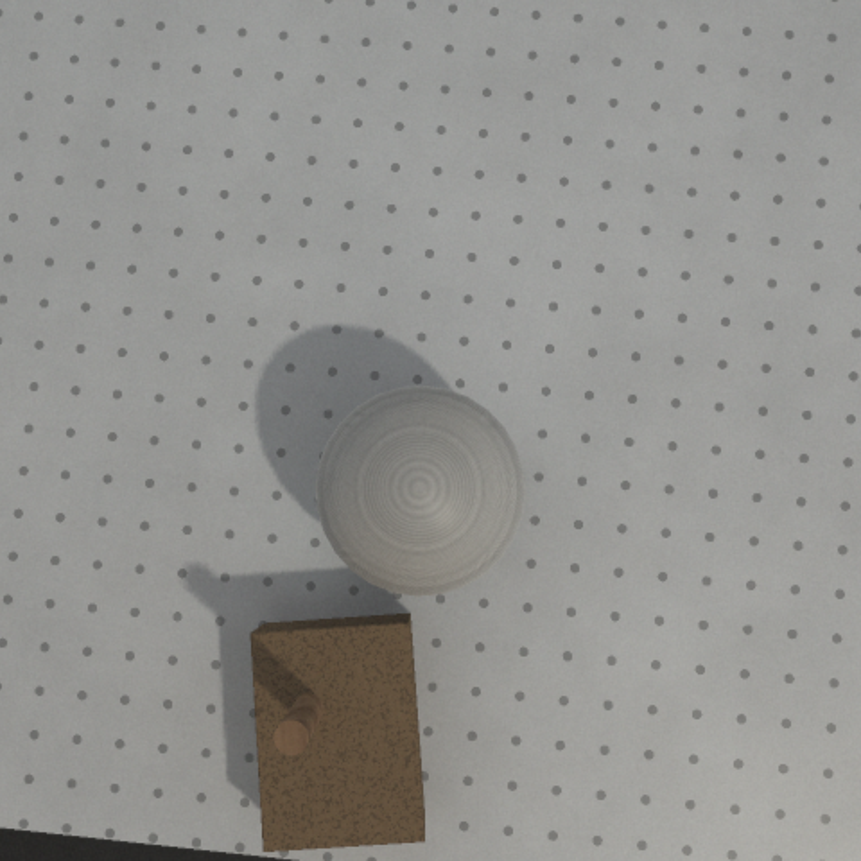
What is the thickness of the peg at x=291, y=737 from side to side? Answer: ~1.0 centimeters.
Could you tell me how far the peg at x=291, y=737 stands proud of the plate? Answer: ~4.2 centimeters.
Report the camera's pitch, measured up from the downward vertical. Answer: ~4 deg.
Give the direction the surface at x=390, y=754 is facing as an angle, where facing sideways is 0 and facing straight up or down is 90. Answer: ~90 deg.
